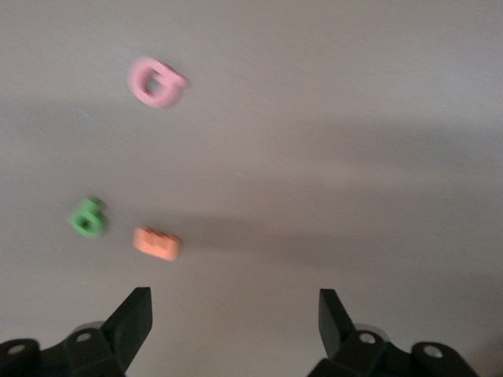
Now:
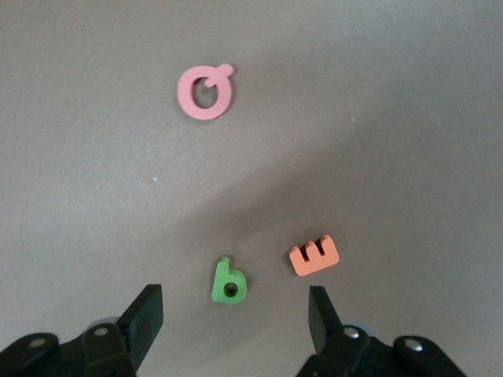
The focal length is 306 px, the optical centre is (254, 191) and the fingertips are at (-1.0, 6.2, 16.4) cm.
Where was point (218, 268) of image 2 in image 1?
[84, 202]
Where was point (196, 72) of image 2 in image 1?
[156, 67]
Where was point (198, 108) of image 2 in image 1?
[141, 91]
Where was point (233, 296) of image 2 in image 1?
[84, 229]
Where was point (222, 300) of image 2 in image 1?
[74, 226]
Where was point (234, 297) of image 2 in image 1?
[85, 230]
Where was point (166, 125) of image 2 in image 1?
[114, 80]
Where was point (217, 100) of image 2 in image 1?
[158, 96]
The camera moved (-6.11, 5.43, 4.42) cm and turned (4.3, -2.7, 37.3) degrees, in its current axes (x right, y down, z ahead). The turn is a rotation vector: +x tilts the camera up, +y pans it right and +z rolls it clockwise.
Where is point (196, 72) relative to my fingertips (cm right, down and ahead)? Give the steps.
Match in image 1: (156, 67)
Lens distortion: small
With the camera's turn undone = (156, 67) rotated by (-4.3, 2.7, -37.3) degrees = (127, 170)
Parallax in y = 170 − 72 = 98 px
Pixels from centre = 170 − 191 = -21 px
Depth = (focal length × move down − pixels from centre × move ahead) / parallax = (306 × 5.43 − (-21) × 4.42) / 98 = (1661.58 − (-92.82)) / 98 = 1754.4 / 98 = 17.9 cm
Right of the camera = (x − centre x) × depth / focal length = (196 − 254) × 17.9 / 306 = -3.4 cm
Down from the camera = (y − centre y) × depth / focal length = (72 − 191) × 17.9 / 306 = -7.0 cm
Offset = (right, down, depth) − fingertips = (-3.4, -7.0, 17.9) − (-1.0, 6.2, 16.4) = (-2.4, -13.2, 1.5) cm
Would closing now pinch that exact spot? no
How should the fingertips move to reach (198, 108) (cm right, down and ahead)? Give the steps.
Match in image 1: (141, 91)
Lens distortion: small
With the camera's turn undone = (141, 91) rotated by (-4.3, 2.7, -37.3) degrees = (128, 197)
Parallax in y = 197 − 108 = 89 px
Pixels from centre = 197 − 191 = 6 px
Depth = (focal length × move down − pixels from centre × move ahead) / parallax = (306 × 5.43 − 6 × 4.42) / 89 = (1661.58 − 26.52) / 89 = 1635.06 / 89 = 18.4 cm
Right of the camera = (x − centre x) × depth / focal length = (198 − 254) × 18.4 / 306 = -3.4 cm
Down from the camera = (y − centre y) × depth / focal length = (108 − 191) × 18.4 / 306 = -5.0 cm
Offset = (right, down, depth) − fingertips = (-3.4, -5.0, 18.4) − (-1.0, 6.2, 16.4) = (-2.4, -11.2, 2.0) cm
Would closing now pinch that exact spot? no
